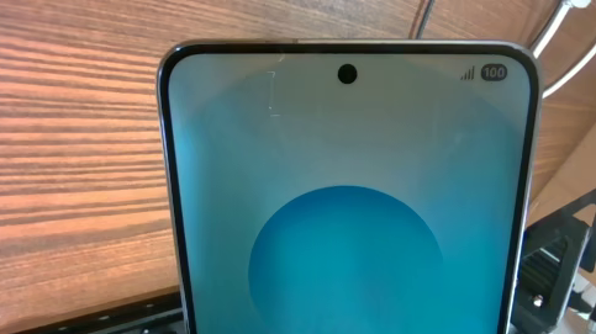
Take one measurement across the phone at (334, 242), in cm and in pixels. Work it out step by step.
Actual span ~ 7.2 cm
Endpoints: (177, 242), (517, 242)
Apparent span = 517 - 177 = 340 px
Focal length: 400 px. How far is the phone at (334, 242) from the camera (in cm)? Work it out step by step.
Distance from the camera = focal length * actual span / apparent span = 400 * 7.2 / 340 = 8.5 cm
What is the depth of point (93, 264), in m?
0.302
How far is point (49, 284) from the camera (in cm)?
29.2
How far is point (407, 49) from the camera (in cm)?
7.3
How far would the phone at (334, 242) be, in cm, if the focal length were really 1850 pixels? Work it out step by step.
Distance from the camera = focal length * actual span / apparent span = 1850 * 7.2 / 340 = 39.2 cm
